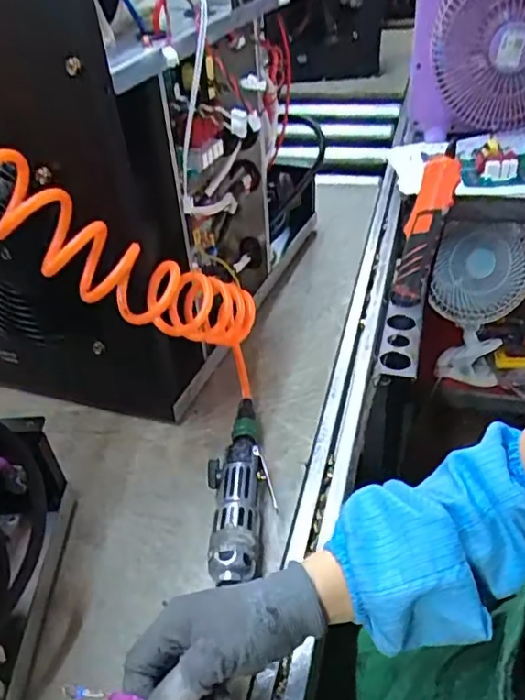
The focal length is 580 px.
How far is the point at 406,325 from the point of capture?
821 mm

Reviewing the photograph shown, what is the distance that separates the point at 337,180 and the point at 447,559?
911mm

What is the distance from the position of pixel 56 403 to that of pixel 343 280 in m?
0.437

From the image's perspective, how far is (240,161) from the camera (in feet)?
2.488

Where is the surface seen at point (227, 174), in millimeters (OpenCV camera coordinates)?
(-39, -196, 745)

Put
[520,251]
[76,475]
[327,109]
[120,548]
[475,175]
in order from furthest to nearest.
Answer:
1. [327,109]
2. [520,251]
3. [475,175]
4. [76,475]
5. [120,548]

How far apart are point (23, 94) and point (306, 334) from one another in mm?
402

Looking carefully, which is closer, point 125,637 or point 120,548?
point 125,637

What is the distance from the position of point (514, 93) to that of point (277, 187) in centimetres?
51.9

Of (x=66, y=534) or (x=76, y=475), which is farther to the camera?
(x=76, y=475)

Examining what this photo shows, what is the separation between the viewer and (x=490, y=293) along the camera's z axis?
115.4cm

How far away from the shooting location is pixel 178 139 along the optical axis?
652mm

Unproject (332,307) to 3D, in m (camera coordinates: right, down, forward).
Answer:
(0.097, -0.051, 0.827)

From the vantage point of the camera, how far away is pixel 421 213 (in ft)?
2.753

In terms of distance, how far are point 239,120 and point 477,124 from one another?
70.6 cm

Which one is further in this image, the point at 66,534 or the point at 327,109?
the point at 327,109

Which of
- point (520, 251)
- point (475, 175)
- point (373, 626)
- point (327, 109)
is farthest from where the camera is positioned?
point (327, 109)

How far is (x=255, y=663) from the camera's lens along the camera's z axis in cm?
33.5

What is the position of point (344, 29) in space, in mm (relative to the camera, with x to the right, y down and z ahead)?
(208, -770, 1643)

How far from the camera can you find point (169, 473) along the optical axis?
596 millimetres

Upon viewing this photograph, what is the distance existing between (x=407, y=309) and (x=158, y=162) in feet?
1.311

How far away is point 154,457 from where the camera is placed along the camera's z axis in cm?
61.3

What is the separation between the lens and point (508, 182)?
1011mm
